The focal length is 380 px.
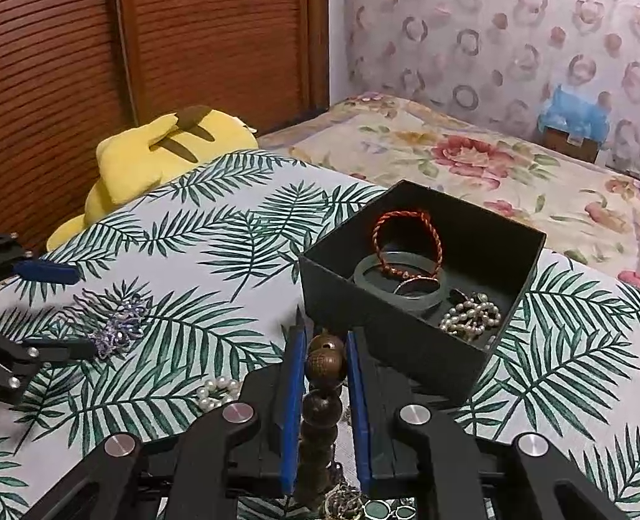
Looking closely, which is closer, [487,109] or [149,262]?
[149,262]

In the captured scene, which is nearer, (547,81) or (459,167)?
(459,167)

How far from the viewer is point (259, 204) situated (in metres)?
0.397

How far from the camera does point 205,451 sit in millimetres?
67

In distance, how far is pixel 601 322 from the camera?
24.5cm

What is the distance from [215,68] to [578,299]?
3.526ft

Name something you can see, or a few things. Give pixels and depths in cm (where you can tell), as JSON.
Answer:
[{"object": "twisted red cord bracelet", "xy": [406, 240]}, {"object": "wooden bead bracelet", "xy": [325, 361]}, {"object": "floral quilt", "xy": [484, 174], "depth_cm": 103.7}, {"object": "smooth grey-green bangle", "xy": [400, 277]}, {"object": "black box", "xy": [378, 317], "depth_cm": 21.6}, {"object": "ribbed brown wardrobe doors", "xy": [17, 12]}]

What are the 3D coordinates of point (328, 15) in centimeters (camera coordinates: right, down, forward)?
(4.4, -141.4, 190.1)

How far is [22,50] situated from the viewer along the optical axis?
545 millimetres

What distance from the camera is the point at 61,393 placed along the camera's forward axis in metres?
0.218

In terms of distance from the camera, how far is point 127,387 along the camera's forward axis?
0.748 ft

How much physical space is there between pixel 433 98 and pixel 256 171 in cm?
190.1

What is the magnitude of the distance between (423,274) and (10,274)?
329mm

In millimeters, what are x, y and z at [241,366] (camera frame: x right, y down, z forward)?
(-52, 70, 243)

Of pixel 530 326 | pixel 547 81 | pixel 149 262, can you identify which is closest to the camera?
pixel 530 326

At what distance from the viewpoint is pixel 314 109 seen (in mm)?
1444

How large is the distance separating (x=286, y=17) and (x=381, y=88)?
116.6 cm

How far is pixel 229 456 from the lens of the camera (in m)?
0.070
